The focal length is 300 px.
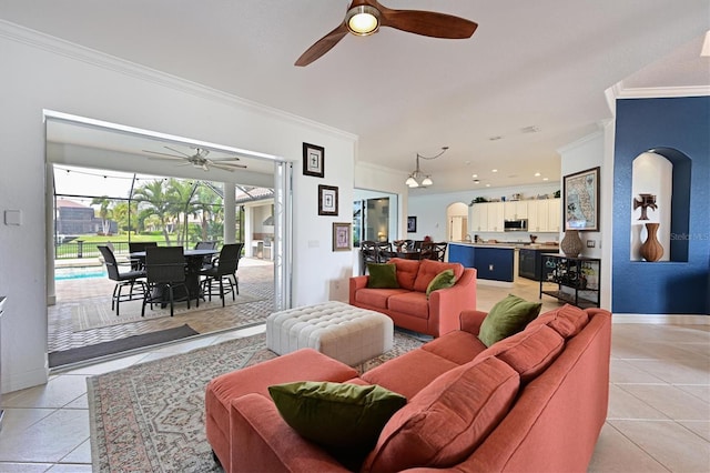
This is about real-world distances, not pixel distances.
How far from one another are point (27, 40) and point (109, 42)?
1.84ft

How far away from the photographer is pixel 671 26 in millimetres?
2242

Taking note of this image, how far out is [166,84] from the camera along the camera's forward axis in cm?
301

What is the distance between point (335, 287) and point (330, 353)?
2.42 m

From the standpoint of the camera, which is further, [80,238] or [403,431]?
[80,238]

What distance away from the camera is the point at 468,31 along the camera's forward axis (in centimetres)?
181

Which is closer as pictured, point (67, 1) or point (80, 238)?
point (67, 1)

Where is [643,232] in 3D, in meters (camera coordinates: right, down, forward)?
(4.09, -0.05, 4.19)

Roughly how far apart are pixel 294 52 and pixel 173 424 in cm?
296

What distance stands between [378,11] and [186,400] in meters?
2.85

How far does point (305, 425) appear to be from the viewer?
0.88 metres

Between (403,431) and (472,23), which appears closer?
(403,431)

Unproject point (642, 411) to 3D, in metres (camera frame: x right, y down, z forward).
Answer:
(2.02, 1.22, 2.07)

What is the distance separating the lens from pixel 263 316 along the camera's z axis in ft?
13.9

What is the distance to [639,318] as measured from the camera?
158 inches

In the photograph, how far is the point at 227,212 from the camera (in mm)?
7707

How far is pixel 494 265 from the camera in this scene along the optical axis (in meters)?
7.12

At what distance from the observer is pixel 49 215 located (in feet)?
12.5

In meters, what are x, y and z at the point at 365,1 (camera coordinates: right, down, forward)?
(0.06, -1.29, 1.62)

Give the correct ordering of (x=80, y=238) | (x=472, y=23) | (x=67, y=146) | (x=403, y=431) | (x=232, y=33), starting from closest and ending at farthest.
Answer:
(x=403, y=431), (x=472, y=23), (x=232, y=33), (x=67, y=146), (x=80, y=238)

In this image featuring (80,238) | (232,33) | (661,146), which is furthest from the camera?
(80,238)

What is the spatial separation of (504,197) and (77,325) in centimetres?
1077

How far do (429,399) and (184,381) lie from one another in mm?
2358
